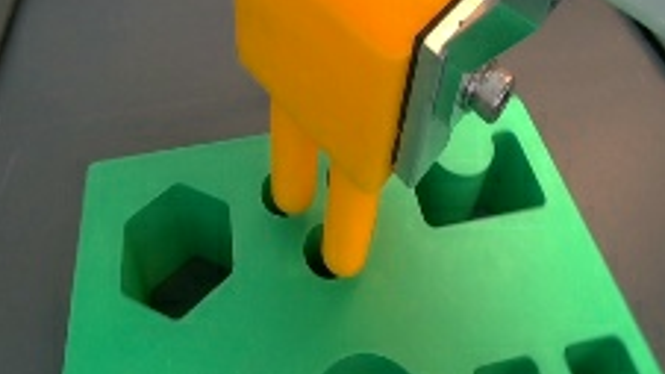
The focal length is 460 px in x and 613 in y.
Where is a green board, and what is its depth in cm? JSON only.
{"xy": [486, 325], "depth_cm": 18.8}
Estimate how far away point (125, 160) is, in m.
0.228
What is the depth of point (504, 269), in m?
0.201
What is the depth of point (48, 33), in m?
0.354
